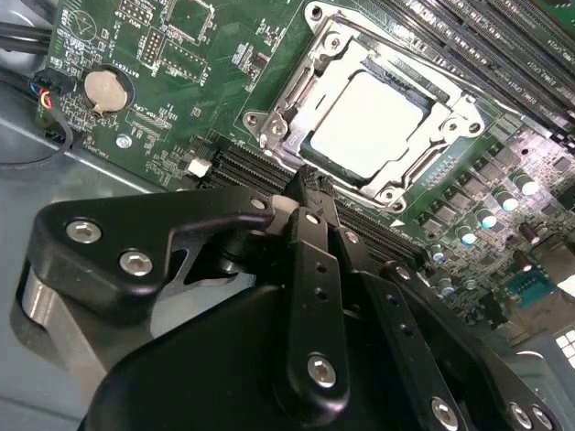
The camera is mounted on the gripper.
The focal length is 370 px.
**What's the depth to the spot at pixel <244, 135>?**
7.3 inches.

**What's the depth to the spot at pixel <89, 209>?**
3.0 inches.

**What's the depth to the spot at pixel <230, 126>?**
7.2 inches.

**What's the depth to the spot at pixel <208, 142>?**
7.4 inches.

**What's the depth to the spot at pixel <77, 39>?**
6.3 inches.

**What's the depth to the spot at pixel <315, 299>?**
3.1 inches.

